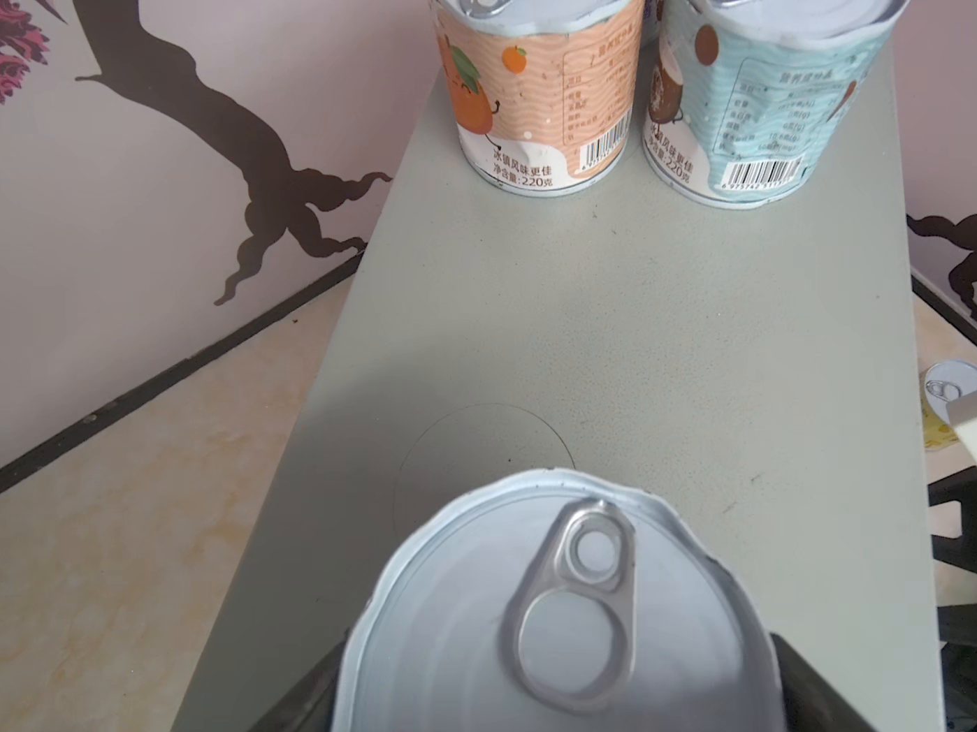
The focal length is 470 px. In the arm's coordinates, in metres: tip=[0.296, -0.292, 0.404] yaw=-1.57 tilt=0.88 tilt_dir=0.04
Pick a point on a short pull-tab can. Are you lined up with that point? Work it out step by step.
Short pull-tab can: pixel (552, 724)
Spot straight below the gripper: (550, 670)
Error right in the image ≈ 0.001 m
Error up in the image ≈ -0.005 m
Image right, in the arm's axes = (cos(yaw), sin(yaw)) = (cos(-1.57), sin(-1.57)) = (0.001, -1.000)
Image up, in the arm's axes = (-sin(yaw), cos(yaw)) = (1.000, 0.001)
Move = error right · image right + error up · image up = 0.001 · (0.001, -1.000) + (-0.005) · (1.000, 0.001) = (-0.005, -0.001) m
Target = tip + move = (0.296, -0.292) + (-0.005, -0.001) = (0.291, -0.293) m
Distance to move = √((-0.005)² + (-0.001)²) = 0.005 m
Lined up (within 0.02 m)? 0.005 < 0.02, so yes
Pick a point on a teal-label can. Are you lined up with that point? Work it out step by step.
Teal-label can: pixel (762, 110)
Spot straight below the gripper: (550, 670)
Error right in the image ≈ 0.070 m
Error up in the image ≈ 0.153 m
Image right, in the arm's axes = (cos(yaw), sin(yaw)) = (cos(-1.57), sin(-1.57)) = (0.001, -1.000)
Image up, in the arm's axes = (-sin(yaw), cos(yaw)) = (1.000, 0.001)
Move = error right · image right + error up · image up = 0.070 · (0.001, -1.000) + 0.153 · (1.000, 0.001) = (0.153, -0.070) m
Target = tip + move = (0.296, -0.292) + (0.153, -0.070) = (0.449, -0.362) m
Distance to move = √(0.153² + (-0.070)²) = 0.168 m
Lined up (within 0.02 m)? 0.168 ≥ 0.02, so no
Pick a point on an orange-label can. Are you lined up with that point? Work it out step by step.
Orange-label can: pixel (545, 96)
Spot straight below the gripper: (550, 670)
Error right in the image ≈ -0.001 m
Error up in the image ≈ 0.159 m
Image right, in the arm's axes = (cos(yaw), sin(yaw)) = (cos(-1.57), sin(-1.57)) = (0.001, -1.000)
Image up, in the arm's axes = (-sin(yaw), cos(yaw)) = (1.000, 0.001)
Move = error right · image right + error up · image up = -0.001 · (0.001, -1.000) + 0.159 · (1.000, 0.001) = (0.159, 0.001) m
Target = tip + move = (0.296, -0.292) + (0.159, 0.001) = (0.455, -0.291) m
Distance to move = √(0.159² + 0.001²) = 0.159 m
Lined up (within 0.02 m)? 0.159 ≥ 0.02, so no
